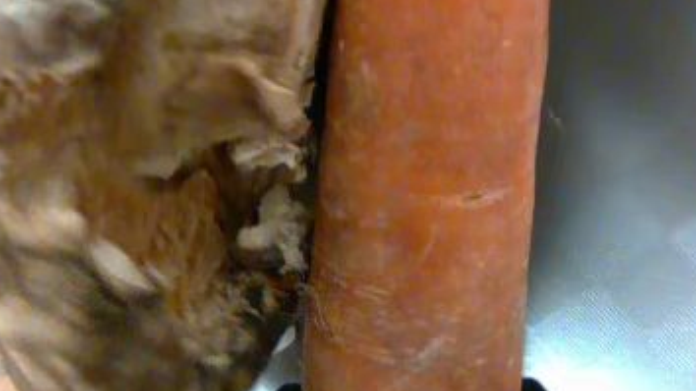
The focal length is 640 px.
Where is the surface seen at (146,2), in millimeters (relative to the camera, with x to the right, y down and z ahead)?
(-20, -19, 65)

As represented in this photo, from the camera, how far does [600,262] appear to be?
0.090m

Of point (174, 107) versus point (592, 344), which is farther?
point (592, 344)

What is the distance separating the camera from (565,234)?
0.292ft

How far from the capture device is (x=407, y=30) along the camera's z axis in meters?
0.065

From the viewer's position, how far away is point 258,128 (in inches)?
2.81

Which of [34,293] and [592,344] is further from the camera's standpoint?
[592,344]

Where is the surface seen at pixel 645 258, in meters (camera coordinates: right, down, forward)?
(0.044, 0.009, 0.090)

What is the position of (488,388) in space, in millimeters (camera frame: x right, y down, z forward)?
(16, 22, 73)

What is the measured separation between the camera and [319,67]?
73mm

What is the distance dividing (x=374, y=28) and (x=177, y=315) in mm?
38

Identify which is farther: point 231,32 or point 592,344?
point 592,344

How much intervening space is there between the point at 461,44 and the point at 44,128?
0.042 metres

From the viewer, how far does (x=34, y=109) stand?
6.5cm

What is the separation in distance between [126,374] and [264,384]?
27mm

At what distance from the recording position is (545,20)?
0.068m

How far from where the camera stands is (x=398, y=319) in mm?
71

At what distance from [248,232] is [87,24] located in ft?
0.091

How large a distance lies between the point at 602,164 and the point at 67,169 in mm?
65

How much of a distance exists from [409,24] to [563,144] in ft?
0.103

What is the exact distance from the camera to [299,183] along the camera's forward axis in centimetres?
7.6
